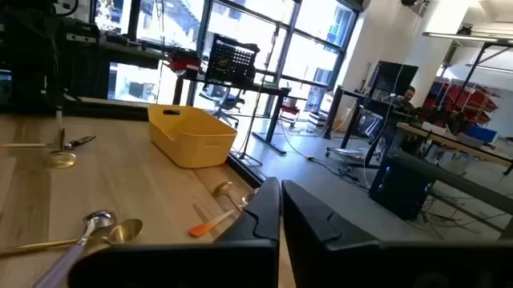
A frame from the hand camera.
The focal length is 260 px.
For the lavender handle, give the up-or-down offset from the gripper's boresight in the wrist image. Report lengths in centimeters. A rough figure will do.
Down: 15 cm
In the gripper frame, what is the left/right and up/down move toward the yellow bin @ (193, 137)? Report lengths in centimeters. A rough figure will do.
Left: 14 cm, then down: 10 cm
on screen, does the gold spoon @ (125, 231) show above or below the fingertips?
Below
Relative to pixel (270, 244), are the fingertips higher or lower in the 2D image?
Higher
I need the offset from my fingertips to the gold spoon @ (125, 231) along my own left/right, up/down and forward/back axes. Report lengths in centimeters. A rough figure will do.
Left: 17 cm, then down: 15 cm, then forward: 15 cm
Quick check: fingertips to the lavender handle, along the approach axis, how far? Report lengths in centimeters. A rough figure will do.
9 cm
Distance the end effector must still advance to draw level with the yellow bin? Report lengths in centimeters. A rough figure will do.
37 cm
